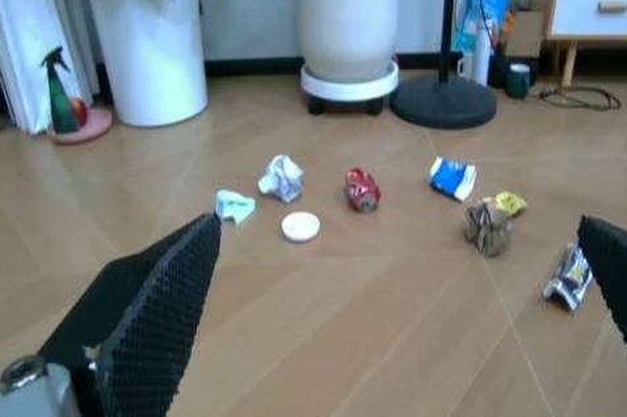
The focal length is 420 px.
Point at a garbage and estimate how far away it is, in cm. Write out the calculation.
Position in the image: (281, 180)
Opposite edges: (267, 169), (302, 190)
Apparent size = sqrt((302 - 267)^2 + (190 - 169)^2) = 41 px
True size: about 10.7 cm
Depth = focal length * true size / apparent size = 420 * 10.7 / 41 = 109.6 cm
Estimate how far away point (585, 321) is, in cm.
82.5
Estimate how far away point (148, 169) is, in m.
1.311
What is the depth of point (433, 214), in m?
1.109
